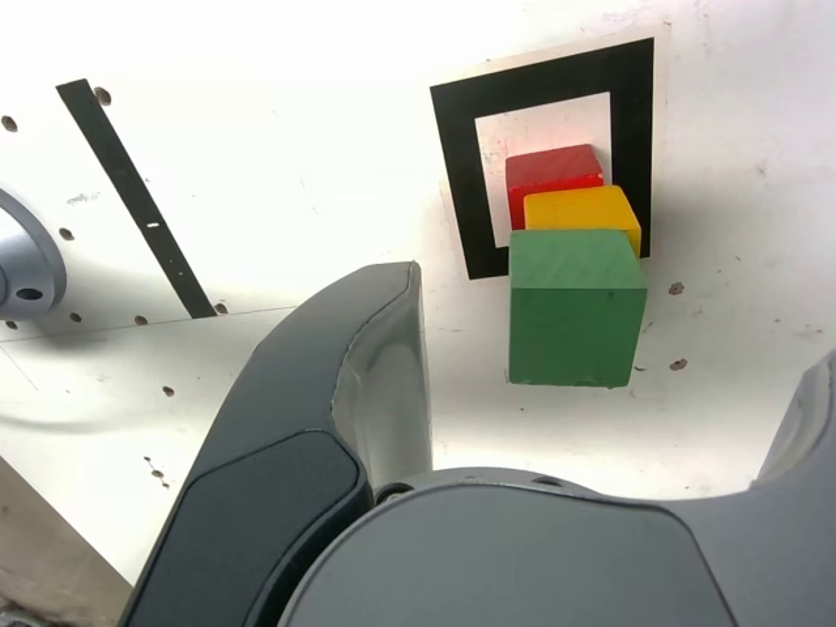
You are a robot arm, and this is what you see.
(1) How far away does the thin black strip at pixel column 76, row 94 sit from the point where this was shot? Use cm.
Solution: 26.3 cm
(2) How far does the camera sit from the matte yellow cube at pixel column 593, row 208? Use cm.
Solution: 19.8 cm
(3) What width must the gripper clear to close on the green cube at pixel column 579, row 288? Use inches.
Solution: 1.5 in
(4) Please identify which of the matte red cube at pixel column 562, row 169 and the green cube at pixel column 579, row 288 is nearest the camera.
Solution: the green cube
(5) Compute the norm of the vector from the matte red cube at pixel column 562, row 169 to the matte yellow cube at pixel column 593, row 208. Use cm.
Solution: 3.5 cm
